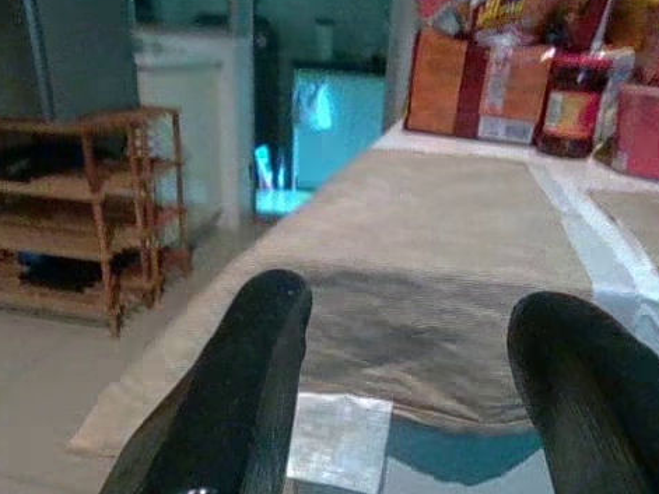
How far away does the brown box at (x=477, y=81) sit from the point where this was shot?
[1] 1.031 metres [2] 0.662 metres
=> 2
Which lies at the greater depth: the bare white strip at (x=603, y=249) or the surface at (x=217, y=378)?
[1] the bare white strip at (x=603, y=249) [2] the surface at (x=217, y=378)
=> 1
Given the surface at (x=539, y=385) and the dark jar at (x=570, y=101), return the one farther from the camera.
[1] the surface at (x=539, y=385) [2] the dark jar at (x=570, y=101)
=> 2
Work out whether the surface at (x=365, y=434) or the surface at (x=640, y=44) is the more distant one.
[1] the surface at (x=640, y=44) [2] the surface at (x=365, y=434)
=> 1
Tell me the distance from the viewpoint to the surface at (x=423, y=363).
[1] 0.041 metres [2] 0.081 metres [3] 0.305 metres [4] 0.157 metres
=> 3
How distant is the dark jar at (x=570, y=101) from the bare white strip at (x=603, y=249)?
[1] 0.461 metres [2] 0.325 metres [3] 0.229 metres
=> 2
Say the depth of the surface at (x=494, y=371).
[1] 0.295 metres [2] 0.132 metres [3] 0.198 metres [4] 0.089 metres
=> 1
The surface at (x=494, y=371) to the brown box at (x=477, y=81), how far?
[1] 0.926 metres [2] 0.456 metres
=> 2
